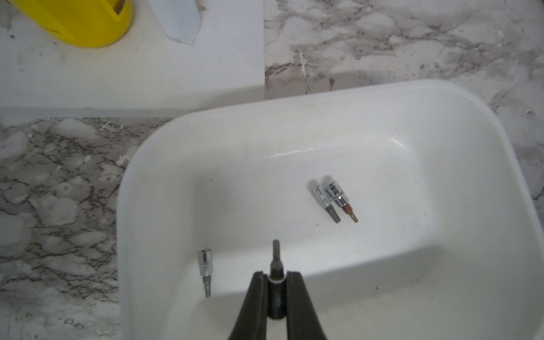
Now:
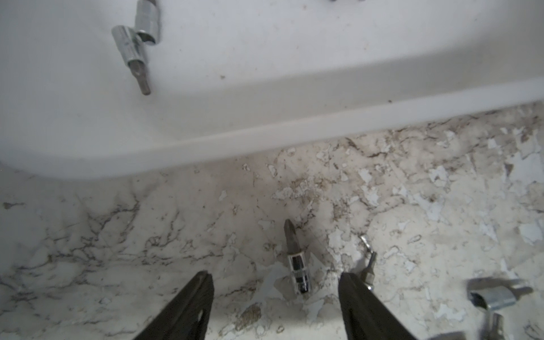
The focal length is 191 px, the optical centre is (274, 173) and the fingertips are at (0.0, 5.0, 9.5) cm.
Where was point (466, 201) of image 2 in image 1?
out of view
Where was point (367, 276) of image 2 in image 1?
out of view
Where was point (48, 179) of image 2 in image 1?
out of view
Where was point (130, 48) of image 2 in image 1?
[207, 268]
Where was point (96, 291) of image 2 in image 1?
out of view
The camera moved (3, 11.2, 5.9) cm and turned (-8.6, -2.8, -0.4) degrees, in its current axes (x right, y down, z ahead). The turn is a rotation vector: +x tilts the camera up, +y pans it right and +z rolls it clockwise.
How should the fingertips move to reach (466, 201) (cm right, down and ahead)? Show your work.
In image 1: out of view, so can't triangulate
Depth ≈ 11.5 cm
Right of the camera = (x - centre x) × depth / focal length = (466 - 274) × 11.5 / 191 = 11.6 cm
Down from the camera = (y - centre y) × depth / focal length = (201 - 173) × 11.5 / 191 = 1.7 cm
From the fingertips = (right, down, depth) - fingertips = (11.6, 1.7, 11.5) - (0.0, 5.0, 9.5) = (11.6, -3.3, 2.0) cm
Would closing now pinch that exact spot? no
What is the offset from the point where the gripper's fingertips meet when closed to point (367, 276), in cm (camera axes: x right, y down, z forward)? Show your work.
In image 1: out of view, so can't triangulate
Depth ≈ 10.6 cm
Right of the camera ≈ 5.2 cm
Down from the camera ≈ 5.4 cm
From the fingertips = (right, down, depth) - fingertips = (5.2, 5.4, 10.6) - (0.0, 5.0, 9.5) = (5.2, 0.4, 1.1) cm
Would closing now pinch that exact spot? no
